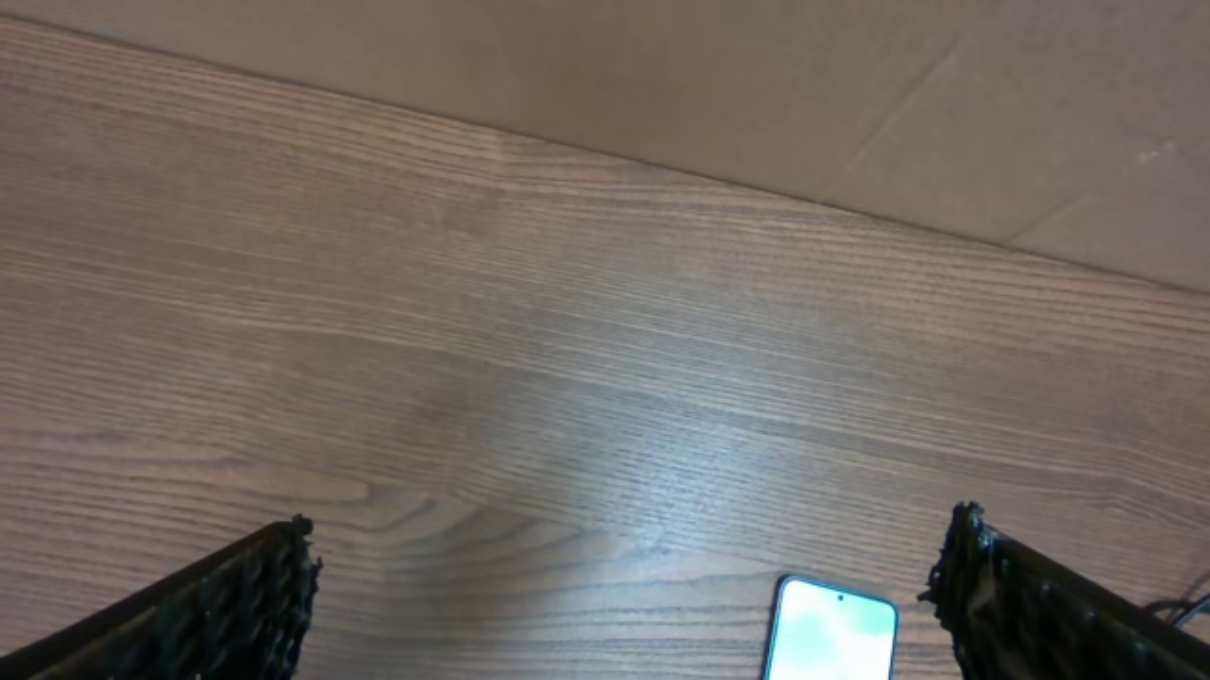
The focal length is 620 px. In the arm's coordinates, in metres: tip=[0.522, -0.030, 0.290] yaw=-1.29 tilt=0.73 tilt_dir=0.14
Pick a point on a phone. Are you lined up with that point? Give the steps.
Phone: at (834, 624)
Spot straight below the gripper: (544, 518)
Offset right in the picture ~ 0.177 m
Offset up in the picture ~ -0.060 m
Picture right, in the arm's axes = (cos(yaw), sin(yaw)) = (cos(-1.29), sin(-1.29)) = (0.277, -0.961)
Picture up, in the arm's axes = (-sin(yaw), cos(yaw)) = (0.961, 0.277)
Move = offset right * picture right + offset up * picture up = 0.177 * (0.277, -0.961) + (-0.060) * (0.961, 0.277) = (-0.009, -0.187) m
Target = tip + move = (0.522, -0.030) + (-0.009, -0.187) = (0.513, -0.217) m
Distance to move = sqrt((-0.009)**2 + (-0.187)**2) = 0.187 m
Lined up (within 0.02 m)? 0.187 >= 0.02, so no
